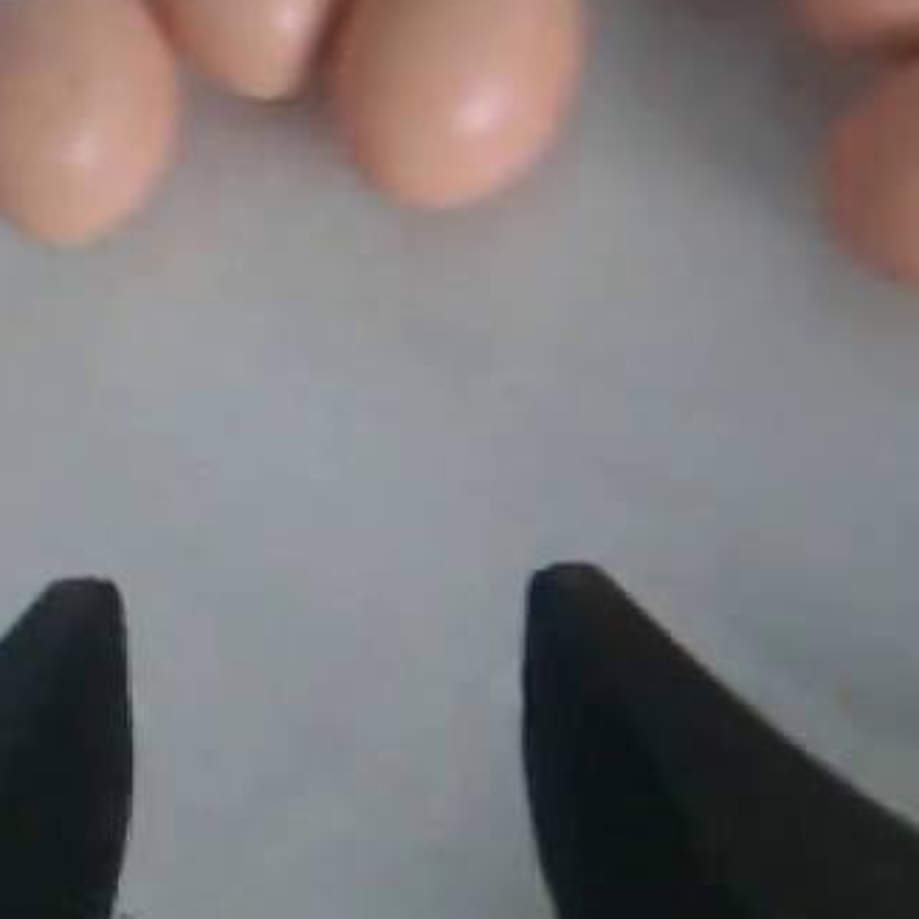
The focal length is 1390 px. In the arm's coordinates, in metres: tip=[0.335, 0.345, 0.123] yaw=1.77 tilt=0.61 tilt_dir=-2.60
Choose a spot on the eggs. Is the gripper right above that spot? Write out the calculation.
Eggs: pixel (452, 57)
Spot straight below the gripper: (477, 638)
Error right in the picture: about 0.001 m
Error up in the picture: about 0.099 m
Picture right, in the arm's axes = (cos(yaw), sin(yaw)) = (cos(1.77), sin(1.77)) = (-0.198, 0.980)
Picture up, in the arm's axes = (-sin(yaw), cos(yaw)) = (-0.980, -0.198)
Move = error right * picture right + error up * picture up = 0.001 * (-0.198, 0.980) + 0.099 * (-0.980, -0.198) = (-0.097, -0.019) m
Target = tip + move = (0.335, 0.345) + (-0.097, -0.019) = (0.238, 0.326) m
Length of the move = sqrt((-0.097)^2 + (-0.019)^2) = 0.099 m
Lined up (within 0.02 m)? 0.099 >= 0.02, so no
